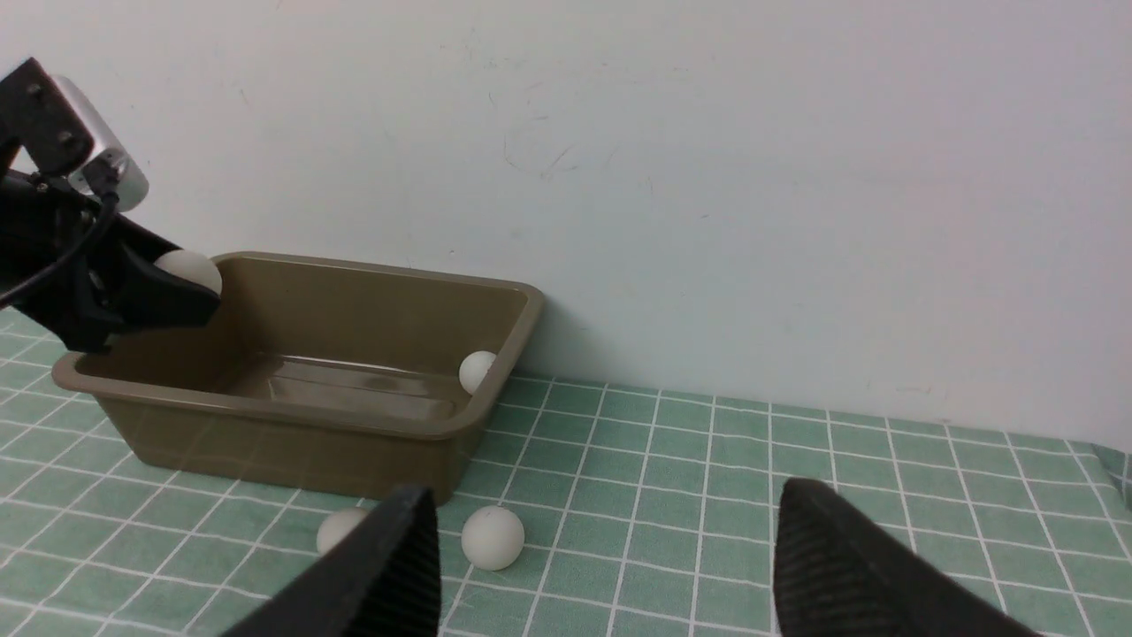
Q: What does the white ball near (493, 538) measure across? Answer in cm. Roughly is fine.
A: Best guess: 4 centimeters.
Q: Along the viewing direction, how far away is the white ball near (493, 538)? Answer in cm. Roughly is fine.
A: I'd estimate 50 centimeters.
